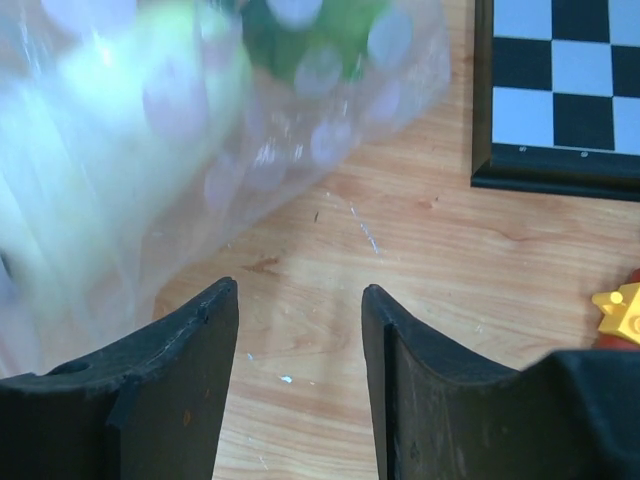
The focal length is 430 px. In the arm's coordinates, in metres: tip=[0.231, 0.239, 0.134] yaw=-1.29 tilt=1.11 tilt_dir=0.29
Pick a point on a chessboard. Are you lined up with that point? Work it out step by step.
Chessboard: pixel (610, 85)
Going straight down, the gripper lands at: (313, 312)
Error right in the image ≈ 0.181 m
Error up in the image ≈ 0.130 m
Image right, in the arm's axes = (cos(yaw), sin(yaw)) = (cos(-1.29), sin(-1.29)) = (0.277, -0.961)
Image up, in the arm's axes = (-sin(yaw), cos(yaw)) = (0.961, 0.277)
Move = error right * image right + error up * image up = 0.181 * (0.277, -0.961) + 0.130 * (0.961, 0.277) = (0.175, -0.138) m
Goal = tip + move = (0.231, 0.239) + (0.175, -0.138) = (0.406, 0.101) m
Length of the move = sqrt(0.175^2 + (-0.138)^2) = 0.223 m
Lined up (within 0.02 m)? 0.223 >= 0.02, so no
